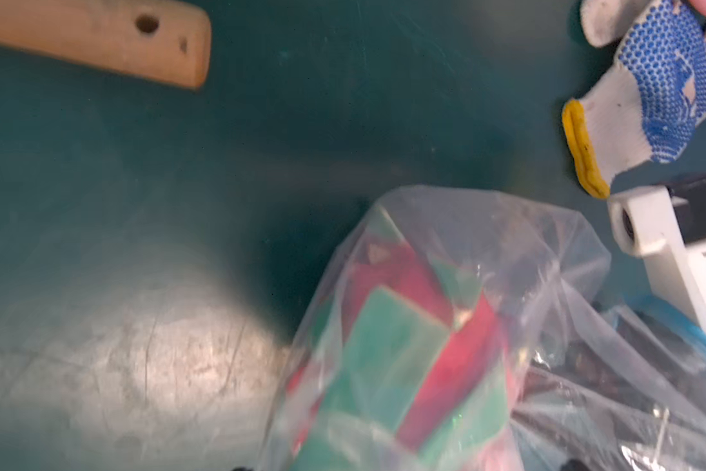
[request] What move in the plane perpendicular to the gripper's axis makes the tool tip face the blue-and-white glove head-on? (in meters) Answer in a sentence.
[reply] The in-plane displacement between the gripper axis and the blue-and-white glove amounts to 0.159 m right and 0.038 m up.
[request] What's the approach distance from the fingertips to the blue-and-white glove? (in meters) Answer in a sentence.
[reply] Along the tool axis, the blue-and-white glove sits beyond the tool tip by 0.206 m.
